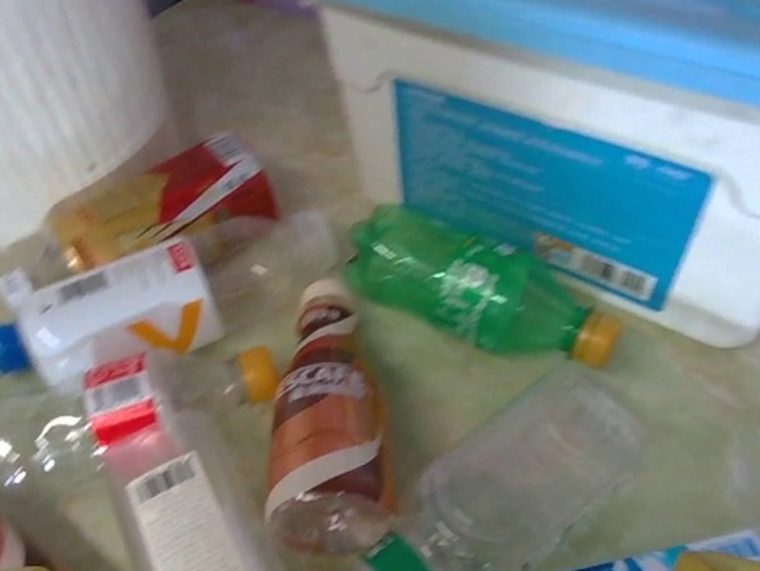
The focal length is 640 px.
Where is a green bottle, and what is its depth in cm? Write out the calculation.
Location: (485, 291)
Endpoints: (356, 246), (615, 341)
Span in the image = √((615 - 356)² + (341 - 246)²) = 276 px
Real span ≈ 15.5 cm
Depth = focal length × real span / span in the image = 640 × 15.5 / 276 = 35.9 cm
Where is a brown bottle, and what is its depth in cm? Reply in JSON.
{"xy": [330, 503], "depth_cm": 27.0}
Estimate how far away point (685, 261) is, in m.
0.329
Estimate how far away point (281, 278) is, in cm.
41.4
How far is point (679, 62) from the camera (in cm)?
24.5
